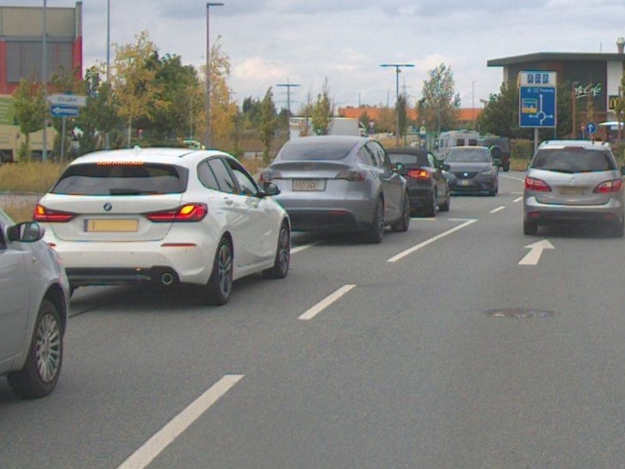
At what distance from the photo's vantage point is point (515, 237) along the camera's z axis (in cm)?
2286

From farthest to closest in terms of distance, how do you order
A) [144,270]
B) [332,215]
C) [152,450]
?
1. [332,215]
2. [144,270]
3. [152,450]

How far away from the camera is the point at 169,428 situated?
7.70 m

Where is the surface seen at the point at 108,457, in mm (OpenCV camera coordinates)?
(-985, 1034, 7003)

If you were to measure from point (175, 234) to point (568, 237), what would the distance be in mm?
11323

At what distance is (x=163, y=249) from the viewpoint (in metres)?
12.4

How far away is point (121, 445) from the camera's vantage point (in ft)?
24.1

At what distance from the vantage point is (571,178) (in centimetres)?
2228

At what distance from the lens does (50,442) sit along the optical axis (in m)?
7.35

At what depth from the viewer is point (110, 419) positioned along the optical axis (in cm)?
799

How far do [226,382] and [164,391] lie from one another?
420mm

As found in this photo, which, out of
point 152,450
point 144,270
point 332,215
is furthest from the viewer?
point 332,215

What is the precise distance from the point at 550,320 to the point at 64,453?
591 cm

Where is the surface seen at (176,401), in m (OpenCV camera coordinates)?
(-0.80, 0.95, 8.50)

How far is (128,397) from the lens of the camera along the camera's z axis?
28.4 ft

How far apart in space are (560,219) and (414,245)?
2.73 m

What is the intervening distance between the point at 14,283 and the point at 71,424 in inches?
31.7

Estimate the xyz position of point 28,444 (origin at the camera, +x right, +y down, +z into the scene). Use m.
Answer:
(-1.40, 0.99, 7.22)

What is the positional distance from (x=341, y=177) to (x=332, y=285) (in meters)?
5.69

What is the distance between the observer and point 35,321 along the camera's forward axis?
326 inches

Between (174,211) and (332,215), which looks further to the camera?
(332,215)

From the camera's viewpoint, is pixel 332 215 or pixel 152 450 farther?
pixel 332 215
